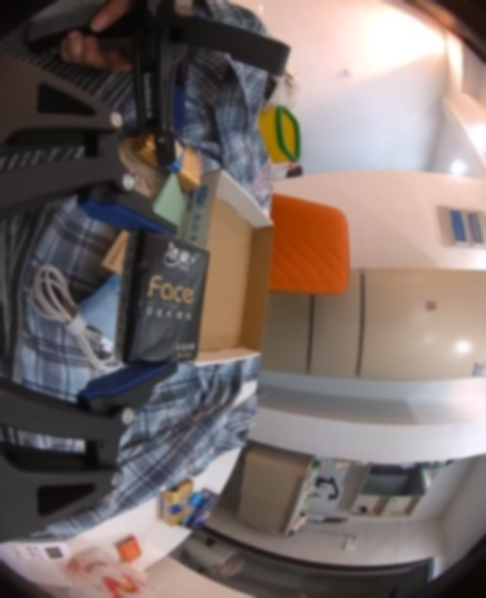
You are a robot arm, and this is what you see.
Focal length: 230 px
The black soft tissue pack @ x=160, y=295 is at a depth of 10 centimeters.
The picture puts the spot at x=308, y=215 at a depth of 72 centimeters.
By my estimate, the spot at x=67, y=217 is 14 centimeters from the camera.
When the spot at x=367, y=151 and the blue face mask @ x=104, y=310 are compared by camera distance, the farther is the spot at x=367, y=151.
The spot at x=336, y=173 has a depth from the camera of 150 centimeters.
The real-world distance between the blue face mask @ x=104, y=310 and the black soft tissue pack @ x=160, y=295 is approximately 9 centimeters.
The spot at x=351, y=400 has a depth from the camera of 126 centimeters.
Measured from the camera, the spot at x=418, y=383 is 110 centimeters away.
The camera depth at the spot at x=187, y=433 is 25 centimeters.
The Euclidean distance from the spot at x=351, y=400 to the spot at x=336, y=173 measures 167 centimeters.
